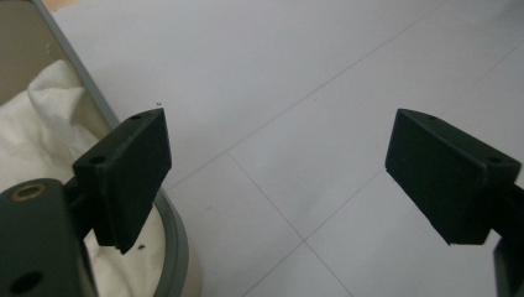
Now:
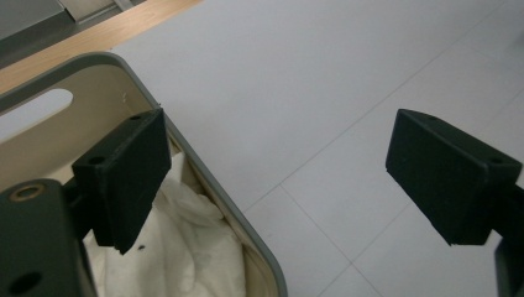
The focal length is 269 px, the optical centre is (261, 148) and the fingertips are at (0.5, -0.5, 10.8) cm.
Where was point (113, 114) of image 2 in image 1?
[37, 67]
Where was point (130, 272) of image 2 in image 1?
out of view
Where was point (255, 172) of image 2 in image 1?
[199, 137]
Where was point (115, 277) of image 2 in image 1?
out of view
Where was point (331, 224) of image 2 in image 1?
[284, 196]
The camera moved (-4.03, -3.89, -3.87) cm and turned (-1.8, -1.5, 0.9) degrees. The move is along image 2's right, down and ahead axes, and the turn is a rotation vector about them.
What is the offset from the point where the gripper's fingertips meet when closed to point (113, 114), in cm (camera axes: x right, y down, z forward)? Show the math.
Match in image 1: (37, 67)
Lens distortion: small
With the camera's turn undone = (37, 67) rotated by (1.8, 1.5, -0.9) degrees = (45, 63)
Parallax in x = 45 − 113 = -68 px
Pixels from centre = 45 − 261 = -216 px
Depth = (focal length × move right − pixels from centre × move ahead) ÷ parallax = (269 × (-4.03) − (-216) × (-3.87)) ÷ (-68) = (-1084.07 − 835.92) ÷ (-68) = -1919.99 ÷ (-68) = 28.2 cm
Right of the camera ≈ -15.7 cm
Down from the camera ≈ -3.6 cm
Offset = (right, down, depth) − fingertips = (-15.7, -3.6, 28.2) − (0.5, -0.5, 10.8) = (-16.2, -3.1, 17.4) cm
Would closing now pinch that exact spot? no
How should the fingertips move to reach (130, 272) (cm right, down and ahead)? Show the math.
Match in image 1: out of view, so can't triangulate
Depth by eye ≈ 17.3 cm
Right of the camera = (x − centre x) × depth ÷ focal length = (130 − 261) × 17.3 ÷ 269 = -8.4 cm
Down from the camera = (y − centre y) × depth ÷ focal length = (272 − 148) × 17.3 ÷ 269 = 8.0 cm
Offset = (right, down, depth) − fingertips = (-8.4, 8.0, 17.3) − (0.5, -0.5, 10.8) = (-8.9, 8.5, 6.5) cm
Would closing now pinch that exact spot? no
